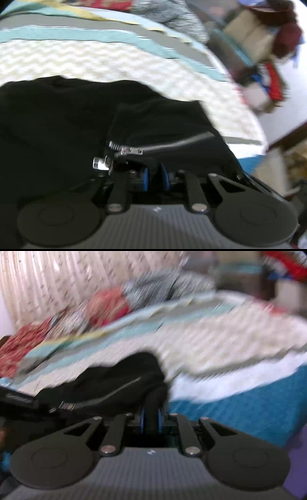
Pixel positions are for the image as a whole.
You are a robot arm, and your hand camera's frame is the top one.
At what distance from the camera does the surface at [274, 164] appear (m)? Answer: 1.499 m
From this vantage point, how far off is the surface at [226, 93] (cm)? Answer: 47.0 cm
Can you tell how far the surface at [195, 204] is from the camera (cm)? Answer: 6.0 cm
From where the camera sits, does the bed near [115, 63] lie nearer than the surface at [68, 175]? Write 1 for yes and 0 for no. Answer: 0
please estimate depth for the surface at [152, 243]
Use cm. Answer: 3.9 cm
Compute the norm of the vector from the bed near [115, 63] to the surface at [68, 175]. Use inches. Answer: 9.2 in
